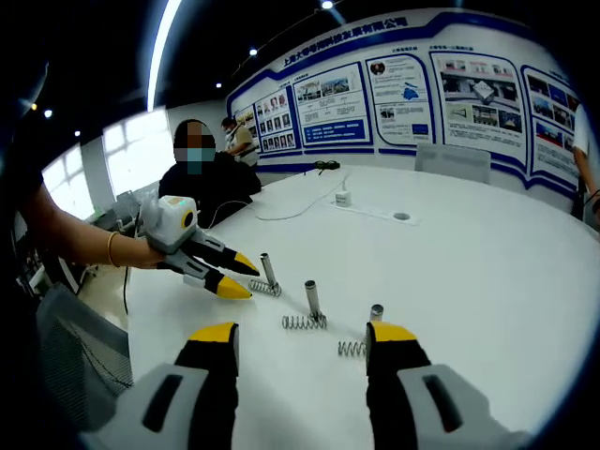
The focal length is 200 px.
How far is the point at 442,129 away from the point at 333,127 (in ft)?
4.634

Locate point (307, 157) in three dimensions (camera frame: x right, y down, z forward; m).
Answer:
(0.071, -1.160, 2.937)

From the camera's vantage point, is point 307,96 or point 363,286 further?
point 307,96

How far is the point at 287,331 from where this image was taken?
214 mm

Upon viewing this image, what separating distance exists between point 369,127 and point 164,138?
13.714 ft

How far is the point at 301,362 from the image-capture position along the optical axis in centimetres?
17.3

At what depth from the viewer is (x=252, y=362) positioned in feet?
0.582

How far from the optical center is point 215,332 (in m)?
0.084

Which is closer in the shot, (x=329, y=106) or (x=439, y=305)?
(x=439, y=305)

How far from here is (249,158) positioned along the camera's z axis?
97.73 inches

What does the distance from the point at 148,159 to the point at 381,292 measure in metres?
4.847

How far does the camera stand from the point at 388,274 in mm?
273

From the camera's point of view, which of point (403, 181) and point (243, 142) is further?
point (243, 142)

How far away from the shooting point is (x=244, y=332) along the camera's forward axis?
0.217 metres

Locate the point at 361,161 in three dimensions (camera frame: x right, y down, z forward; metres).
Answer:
(0.732, -0.889, 2.308)

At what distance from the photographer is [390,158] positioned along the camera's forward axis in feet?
6.568

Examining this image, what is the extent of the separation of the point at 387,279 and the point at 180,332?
1.022 feet
